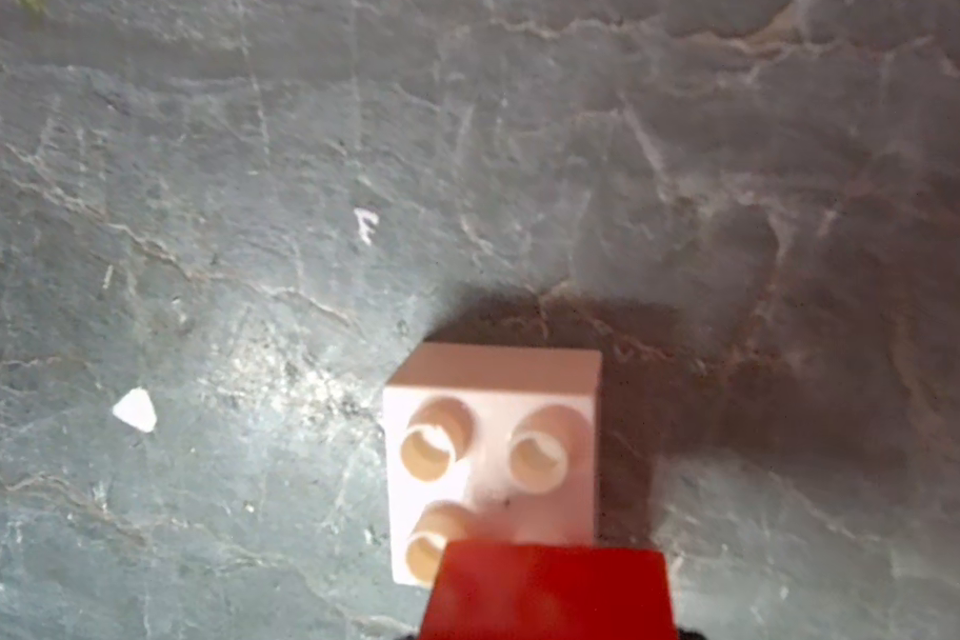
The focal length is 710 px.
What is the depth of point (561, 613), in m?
0.090
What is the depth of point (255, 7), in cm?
11.5
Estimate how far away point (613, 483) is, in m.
0.125
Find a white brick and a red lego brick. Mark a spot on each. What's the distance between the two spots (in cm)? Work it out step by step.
White brick: pixel (495, 452), depth ~ 10.5 cm
Red lego brick: pixel (545, 615), depth ~ 8.9 cm
Offset in the image plane ~ 1.7 cm
Depth offset = 10.5 - 8.9 = 1.6 cm
Total distance = sqrt(offset in the image plane**2 + depth offset**2) = sqrt(1.7**2 + 1.6**2) = 2.3 cm
